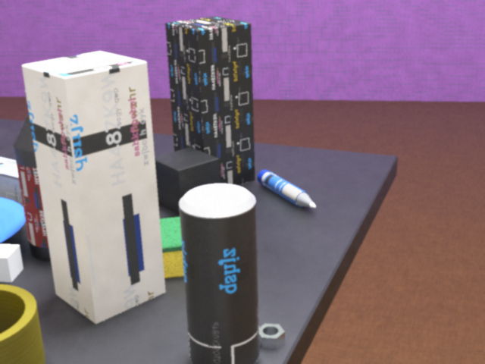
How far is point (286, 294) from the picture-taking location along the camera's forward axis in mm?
610

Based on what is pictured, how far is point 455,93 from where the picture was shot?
3.787 m

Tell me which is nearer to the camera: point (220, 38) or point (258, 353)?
point (258, 353)

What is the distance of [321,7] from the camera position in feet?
12.237

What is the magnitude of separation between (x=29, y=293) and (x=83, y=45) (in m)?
3.680

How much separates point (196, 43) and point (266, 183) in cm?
18.7

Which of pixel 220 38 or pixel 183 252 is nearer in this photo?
pixel 183 252

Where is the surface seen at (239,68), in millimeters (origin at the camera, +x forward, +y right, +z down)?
(806, -4, -132)

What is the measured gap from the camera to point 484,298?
1.905 m

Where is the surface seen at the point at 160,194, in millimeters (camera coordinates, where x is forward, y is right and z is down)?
(797, -95, 14)

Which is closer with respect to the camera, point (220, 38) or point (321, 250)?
point (321, 250)

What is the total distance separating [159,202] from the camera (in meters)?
0.804

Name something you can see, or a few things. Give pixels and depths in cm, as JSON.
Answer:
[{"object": "block", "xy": [183, 174], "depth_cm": 75.8}]

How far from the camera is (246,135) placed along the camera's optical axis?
0.840 metres

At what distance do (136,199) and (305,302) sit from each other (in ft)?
0.559

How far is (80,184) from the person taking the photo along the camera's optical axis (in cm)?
53.0

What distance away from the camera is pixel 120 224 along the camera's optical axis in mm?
565

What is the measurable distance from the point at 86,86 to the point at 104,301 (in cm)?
18.1
